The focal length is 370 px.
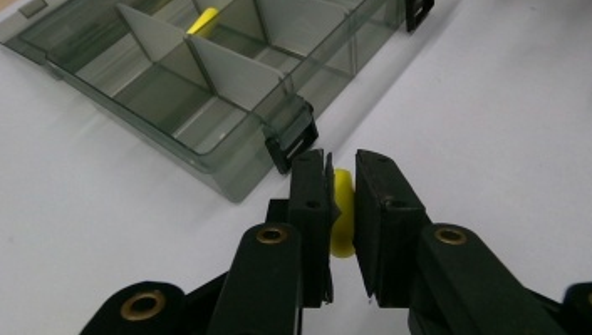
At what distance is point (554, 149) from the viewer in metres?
0.156

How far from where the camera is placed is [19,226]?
191 mm

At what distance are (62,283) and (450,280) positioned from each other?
0.172 m

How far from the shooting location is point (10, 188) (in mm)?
208

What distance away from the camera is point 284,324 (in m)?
0.052

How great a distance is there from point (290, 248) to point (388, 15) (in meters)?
0.171

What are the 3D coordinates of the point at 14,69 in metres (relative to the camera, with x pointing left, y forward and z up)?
(0.203, 0.276, 0.071)

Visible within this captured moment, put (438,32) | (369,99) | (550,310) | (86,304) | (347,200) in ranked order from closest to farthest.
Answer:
(550,310), (347,200), (86,304), (369,99), (438,32)

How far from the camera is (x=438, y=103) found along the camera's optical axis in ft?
0.603

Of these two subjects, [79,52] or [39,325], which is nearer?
[39,325]

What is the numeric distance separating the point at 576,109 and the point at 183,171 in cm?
19.5

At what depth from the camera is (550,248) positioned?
13.3 centimetres

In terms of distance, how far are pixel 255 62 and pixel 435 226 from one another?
0.112m

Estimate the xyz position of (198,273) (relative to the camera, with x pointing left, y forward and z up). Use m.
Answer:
(0.041, 0.156, -0.046)

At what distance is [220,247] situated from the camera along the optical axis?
0.161 m

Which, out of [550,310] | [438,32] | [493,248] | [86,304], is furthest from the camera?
[438,32]

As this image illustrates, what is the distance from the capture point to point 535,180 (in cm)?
15.0

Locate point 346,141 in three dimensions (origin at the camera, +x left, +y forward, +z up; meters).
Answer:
(-0.025, 0.181, 0.013)

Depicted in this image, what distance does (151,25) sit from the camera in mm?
203

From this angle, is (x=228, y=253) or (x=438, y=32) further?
(x=438, y=32)

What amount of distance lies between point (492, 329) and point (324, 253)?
0.038 meters

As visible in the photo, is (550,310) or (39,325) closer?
(550,310)

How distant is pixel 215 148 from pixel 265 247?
7.5cm
